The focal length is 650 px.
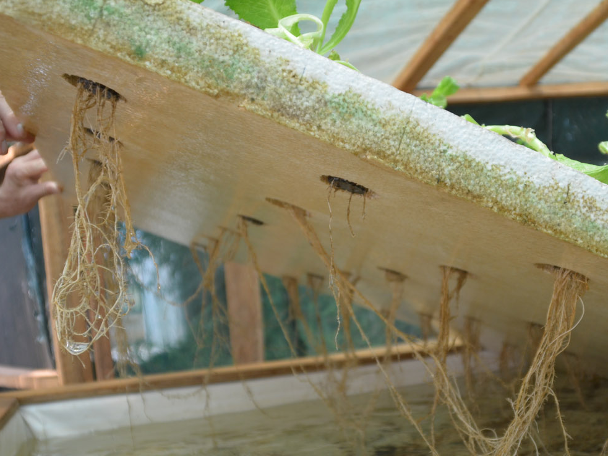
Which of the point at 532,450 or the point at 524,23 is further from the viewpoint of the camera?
the point at 524,23

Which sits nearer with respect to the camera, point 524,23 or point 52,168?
point 52,168

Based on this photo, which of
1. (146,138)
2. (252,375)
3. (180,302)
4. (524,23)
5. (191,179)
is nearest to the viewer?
(146,138)

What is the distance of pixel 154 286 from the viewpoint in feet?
13.9

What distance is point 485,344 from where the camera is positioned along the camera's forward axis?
3342mm

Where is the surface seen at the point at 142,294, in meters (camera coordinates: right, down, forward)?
(-1.07, 0.44, 4.36)

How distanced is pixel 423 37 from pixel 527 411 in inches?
108

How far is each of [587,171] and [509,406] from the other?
203cm

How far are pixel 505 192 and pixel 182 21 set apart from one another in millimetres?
482

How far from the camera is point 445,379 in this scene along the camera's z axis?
4.24 feet

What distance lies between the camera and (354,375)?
10.2ft

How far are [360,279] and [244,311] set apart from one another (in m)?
1.62

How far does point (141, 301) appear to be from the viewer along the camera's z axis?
4414 millimetres

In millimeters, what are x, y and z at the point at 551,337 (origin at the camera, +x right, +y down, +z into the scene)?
(462, 204, 1199)

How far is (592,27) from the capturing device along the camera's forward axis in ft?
11.4

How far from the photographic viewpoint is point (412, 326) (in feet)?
15.0

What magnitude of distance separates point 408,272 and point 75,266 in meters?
1.11

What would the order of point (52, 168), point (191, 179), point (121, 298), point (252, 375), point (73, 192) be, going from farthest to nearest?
point (252, 375) > point (73, 192) > point (52, 168) > point (191, 179) > point (121, 298)

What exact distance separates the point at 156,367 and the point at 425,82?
2.57 meters

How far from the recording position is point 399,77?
396cm

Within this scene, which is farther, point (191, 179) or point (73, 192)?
point (73, 192)

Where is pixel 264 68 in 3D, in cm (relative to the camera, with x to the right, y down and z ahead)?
(-5, -20, 84)

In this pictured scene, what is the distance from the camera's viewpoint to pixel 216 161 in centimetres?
129
